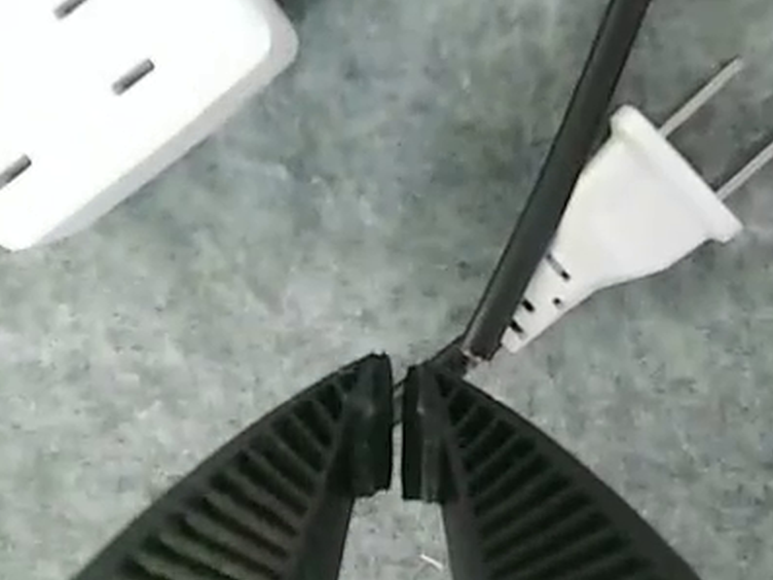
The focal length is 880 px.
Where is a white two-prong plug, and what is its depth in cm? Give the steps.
Position in the image: (633, 213)
Edge pixels: (602, 147), (665, 268)
Size in pixels = √((665 − 602)² + (268 − 147)²) = 136 px
True size ≈ 2.0 cm
Distance from the camera = focal length × true size ÷ size in pixels = 880 × 2.0 ÷ 136 = 12.9 cm
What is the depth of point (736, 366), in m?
0.142
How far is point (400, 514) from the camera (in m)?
0.151
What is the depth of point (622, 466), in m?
0.147
